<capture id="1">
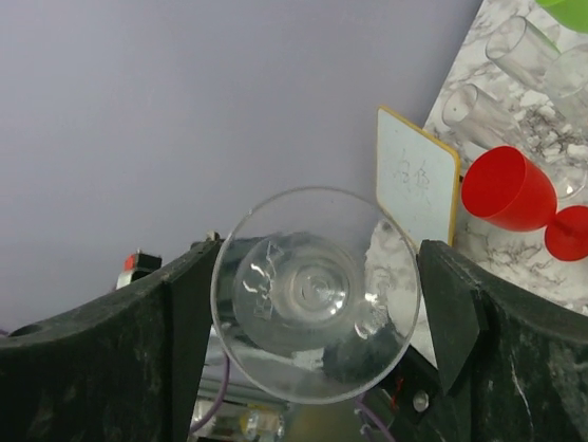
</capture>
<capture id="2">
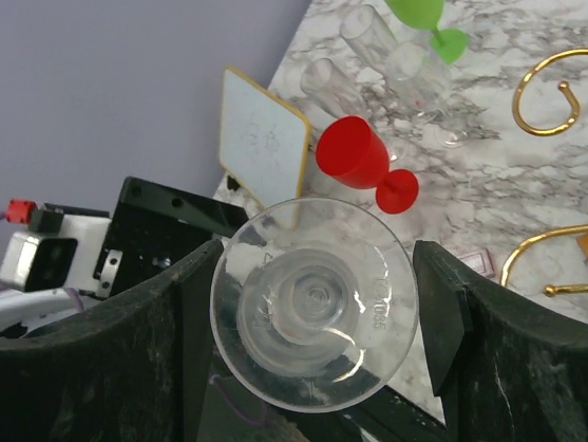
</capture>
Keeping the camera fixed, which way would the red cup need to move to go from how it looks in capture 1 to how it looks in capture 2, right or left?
Left
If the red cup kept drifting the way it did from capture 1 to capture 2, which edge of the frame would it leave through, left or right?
Left
